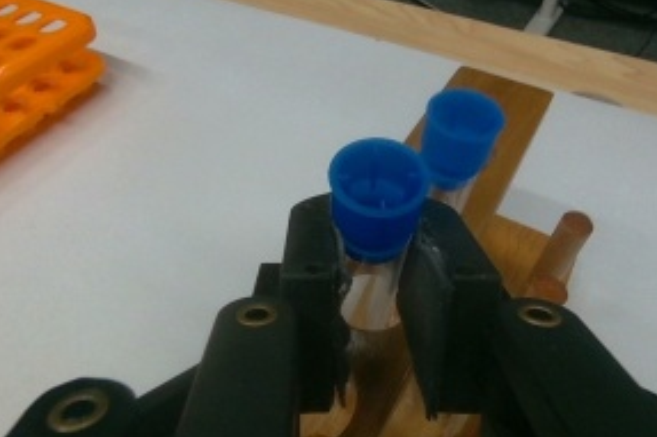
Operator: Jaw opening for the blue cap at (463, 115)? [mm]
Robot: 12mm
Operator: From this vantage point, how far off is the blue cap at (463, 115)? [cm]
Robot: 8.8cm
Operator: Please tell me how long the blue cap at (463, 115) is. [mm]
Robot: 19mm
